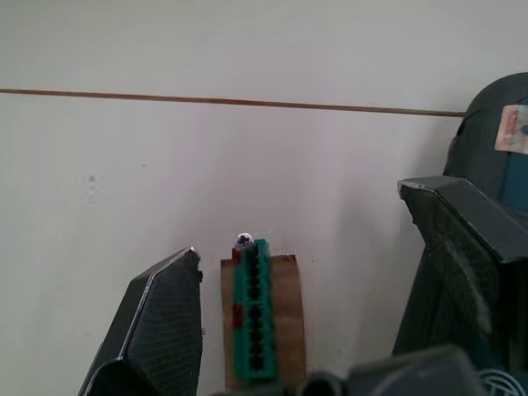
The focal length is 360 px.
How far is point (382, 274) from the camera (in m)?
0.109
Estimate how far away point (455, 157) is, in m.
0.116
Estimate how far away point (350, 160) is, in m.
0.128
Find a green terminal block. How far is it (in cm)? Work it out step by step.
Pixel: (255, 359)
Edge pixels: (249, 247), (255, 379)
Size in the image = √((255 − 249)² + (379 − 247)²) = 132 px
True size ≈ 3.5 cm
Distance = focal length × true size / size in the image = 360 × 3.5 / 132 = 9.5 cm
